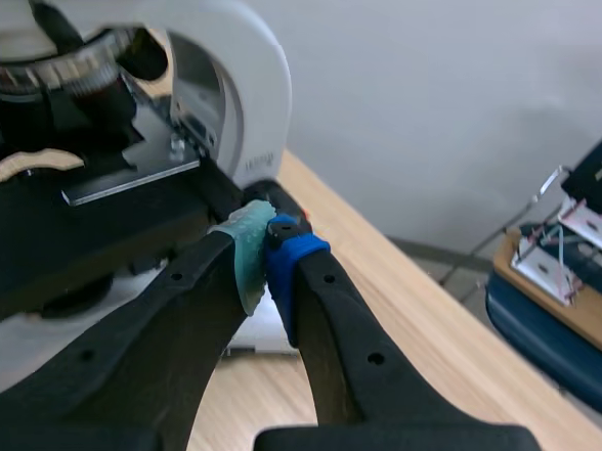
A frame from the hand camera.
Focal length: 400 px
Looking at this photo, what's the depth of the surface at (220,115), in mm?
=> 230 mm
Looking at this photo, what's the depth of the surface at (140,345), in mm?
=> 70 mm
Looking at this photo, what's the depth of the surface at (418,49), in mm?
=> 1000 mm
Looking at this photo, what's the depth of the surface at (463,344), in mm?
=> 429 mm
